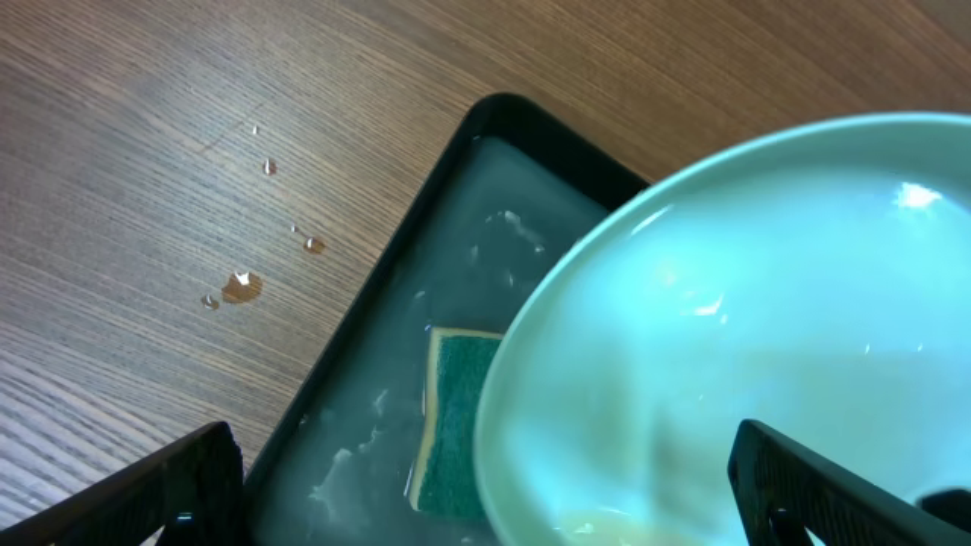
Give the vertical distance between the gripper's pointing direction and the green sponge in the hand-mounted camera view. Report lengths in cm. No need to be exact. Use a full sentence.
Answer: Aligning the fingers with the green sponge, as seen in the wrist camera, takes a vertical move of 13 cm down.
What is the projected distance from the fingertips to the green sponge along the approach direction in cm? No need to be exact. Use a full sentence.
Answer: The approach-axis offset between the TCP and the green sponge is 10 cm.
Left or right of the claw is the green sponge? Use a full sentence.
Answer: The side of the gripper that the green sponge is on is the left.
